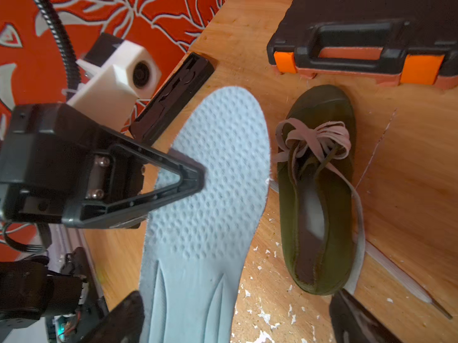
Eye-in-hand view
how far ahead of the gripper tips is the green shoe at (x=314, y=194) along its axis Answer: 14.5 cm
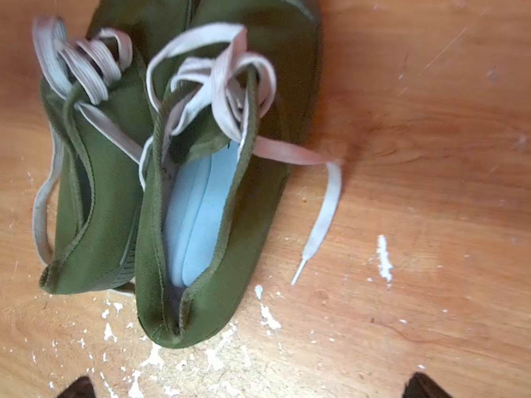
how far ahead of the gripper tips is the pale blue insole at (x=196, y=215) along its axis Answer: 12.0 cm
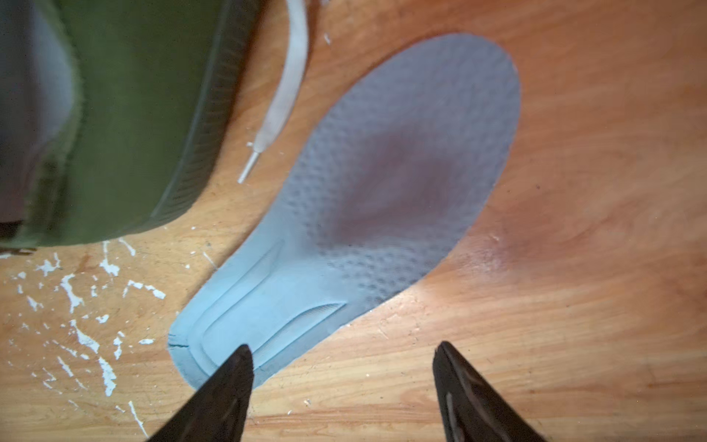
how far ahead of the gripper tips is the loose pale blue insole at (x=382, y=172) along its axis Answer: 5.4 cm
